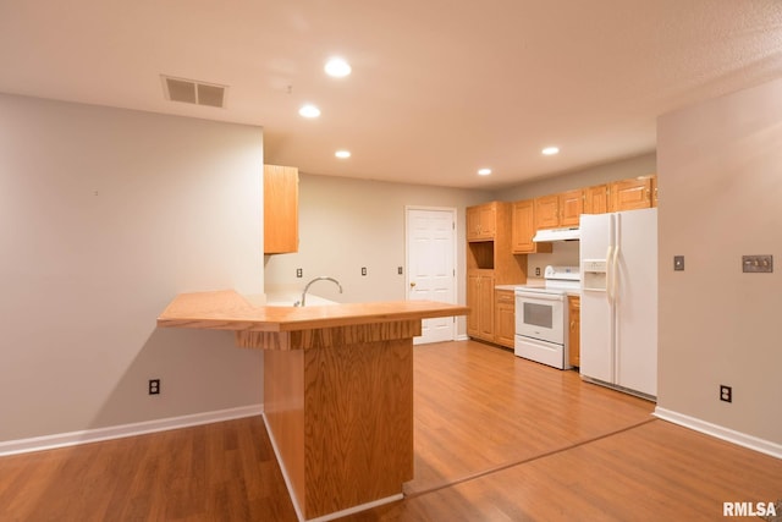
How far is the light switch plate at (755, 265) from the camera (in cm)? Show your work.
Endpoints: (741, 264), (773, 264)
True size ~ 21.3 cm
Size in pixels = 773 - 741 = 32 px
Focal length ~ 370 px
Distance from the camera = focal length * true size / size in pixels = 370 * 21.3 / 32 = 246.3 cm
